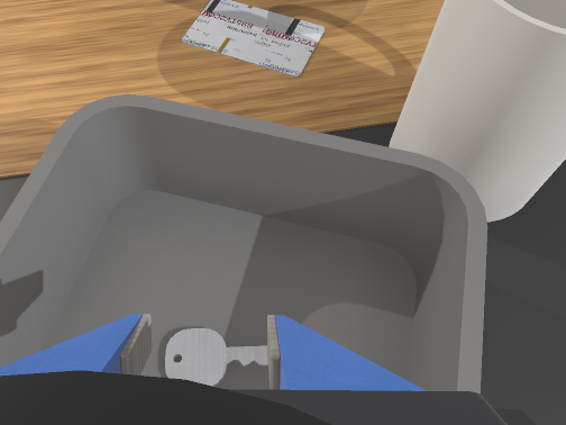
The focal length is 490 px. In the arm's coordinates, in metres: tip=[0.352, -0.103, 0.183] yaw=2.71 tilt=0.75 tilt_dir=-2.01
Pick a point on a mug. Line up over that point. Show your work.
Mug: at (509, 82)
Going straight down, the gripper lands at: (223, 411)
Gap right in the image ≈ 0.110 m
Gap up in the image ≈ 0.107 m
Image right, in the arm's axes = (cos(yaw), sin(yaw)) = (cos(2.71), sin(2.71)) = (-0.908, 0.418)
Image up, in the arm's axes = (-sin(yaw), cos(yaw)) = (-0.418, -0.908)
Move = gap right · image right + gap up · image up = 0.110 · (-0.908, 0.418) + 0.107 · (-0.418, -0.908) = (-0.145, -0.051) m
Goal = tip + move = (0.352, -0.103) + (-0.145, -0.051) = (0.207, -0.154) m
Length of the move = √((-0.145)² + (-0.051)²) = 0.154 m
Lined up already (within 0.02 m)? 0.154 ≥ 0.02, so no
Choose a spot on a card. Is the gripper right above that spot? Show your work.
Card: at (255, 36)
Going straight down, the gripper lands at: (223, 411)
Gap right in the image ≈ 0.015 m
Gap up in the image ≈ 0.248 m
Image right, in the arm's axes = (cos(yaw), sin(yaw)) = (cos(2.71), sin(2.71)) = (-0.908, 0.418)
Image up, in the arm's axes = (-sin(yaw), cos(yaw)) = (-0.418, -0.908)
Move = gap right · image right + gap up · image up = 0.015 · (-0.908, 0.418) + 0.248 · (-0.418, -0.908) = (-0.117, -0.219) m
Goal = tip + move = (0.352, -0.103) + (-0.117, -0.219) = (0.235, -0.322) m
Length of the move = √((-0.117)² + (-0.219)²) = 0.248 m
Lined up (within 0.02 m)? 0.248 ≥ 0.02, so no
